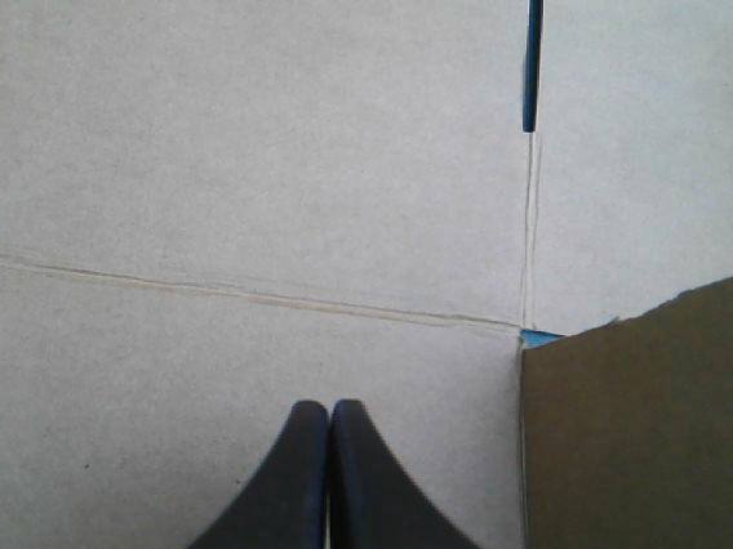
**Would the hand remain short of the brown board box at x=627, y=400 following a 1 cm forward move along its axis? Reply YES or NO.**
YES

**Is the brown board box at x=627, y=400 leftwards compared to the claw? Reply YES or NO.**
NO

